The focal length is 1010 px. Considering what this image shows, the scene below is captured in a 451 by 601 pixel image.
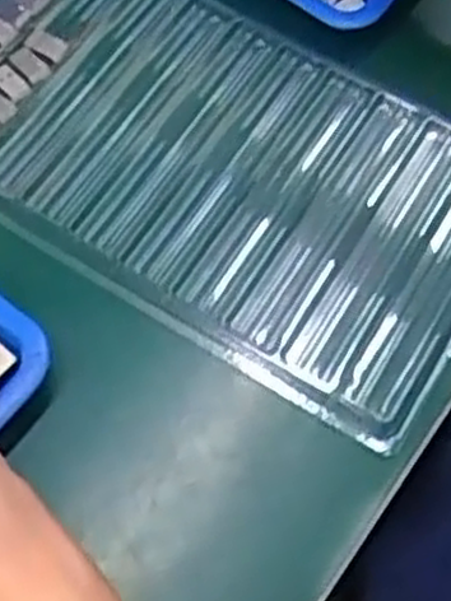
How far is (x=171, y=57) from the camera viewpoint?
507mm

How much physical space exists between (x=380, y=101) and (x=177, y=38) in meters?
0.109

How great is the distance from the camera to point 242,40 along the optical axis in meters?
0.510

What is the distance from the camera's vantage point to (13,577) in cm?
32.8

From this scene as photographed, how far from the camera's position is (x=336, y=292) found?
0.465 m

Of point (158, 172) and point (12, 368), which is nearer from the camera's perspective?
point (12, 368)

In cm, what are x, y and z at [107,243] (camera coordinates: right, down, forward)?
(-5.5, -2.7, 47.2)

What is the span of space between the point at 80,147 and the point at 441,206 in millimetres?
177

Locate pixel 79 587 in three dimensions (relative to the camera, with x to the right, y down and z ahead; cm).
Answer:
(-4.7, 9.1, 33.9)

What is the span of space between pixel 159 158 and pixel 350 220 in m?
0.098

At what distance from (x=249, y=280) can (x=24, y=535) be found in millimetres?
173

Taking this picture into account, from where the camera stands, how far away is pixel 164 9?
1.689ft

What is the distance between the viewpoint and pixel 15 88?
1.632 feet

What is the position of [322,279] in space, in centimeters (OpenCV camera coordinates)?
(4.5, -1.0, 46.7)

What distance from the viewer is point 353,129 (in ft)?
1.625

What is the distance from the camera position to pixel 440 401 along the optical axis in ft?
1.463

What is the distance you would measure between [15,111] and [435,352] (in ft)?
0.764

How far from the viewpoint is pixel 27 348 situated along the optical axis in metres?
0.424

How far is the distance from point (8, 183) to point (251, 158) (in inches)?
4.62
